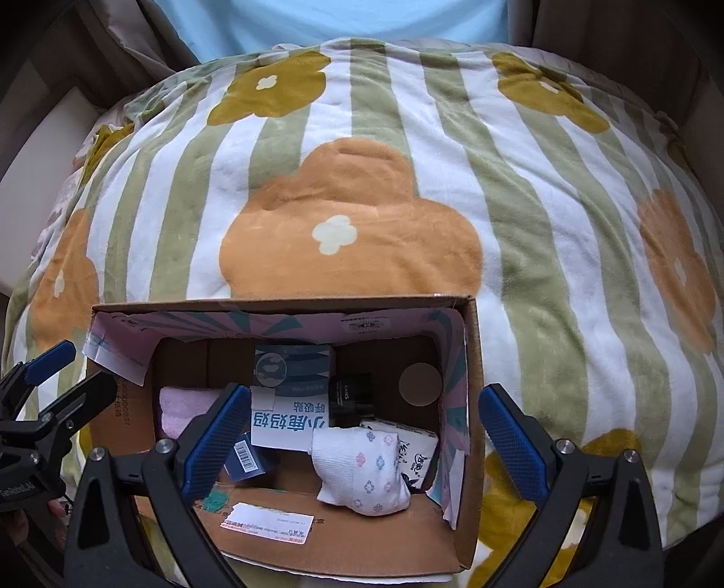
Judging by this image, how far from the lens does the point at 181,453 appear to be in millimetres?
62

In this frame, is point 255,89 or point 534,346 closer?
point 534,346

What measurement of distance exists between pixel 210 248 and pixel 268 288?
3.91 inches

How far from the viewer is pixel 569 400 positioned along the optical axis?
17.4 cm

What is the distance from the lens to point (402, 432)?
184mm

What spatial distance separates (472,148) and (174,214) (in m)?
0.388

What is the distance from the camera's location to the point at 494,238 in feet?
0.774

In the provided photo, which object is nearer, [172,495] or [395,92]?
[172,495]

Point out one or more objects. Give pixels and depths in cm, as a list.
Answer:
- white patterned sock [362,471]: 14.6 cm
- open cardboard box [473,362]: 12.1 cm
- blanket [362,181]: 27.8 cm
- white tissue pack [416,457]: 18.0 cm
- white-and-blue carton [290,407]: 19.1 cm

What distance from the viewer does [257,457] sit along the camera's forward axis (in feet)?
0.611

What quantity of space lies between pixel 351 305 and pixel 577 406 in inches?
8.09

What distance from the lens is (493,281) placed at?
0.224 meters

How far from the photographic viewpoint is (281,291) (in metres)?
0.244

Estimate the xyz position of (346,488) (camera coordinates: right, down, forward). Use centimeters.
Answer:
(-0.9, 11.3, 14.5)

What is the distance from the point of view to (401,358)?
8.16 inches

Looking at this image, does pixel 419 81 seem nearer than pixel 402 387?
No

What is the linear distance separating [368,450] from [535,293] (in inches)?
7.55

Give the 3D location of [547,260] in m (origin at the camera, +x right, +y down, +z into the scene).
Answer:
(0.178, -0.043, 0.222)
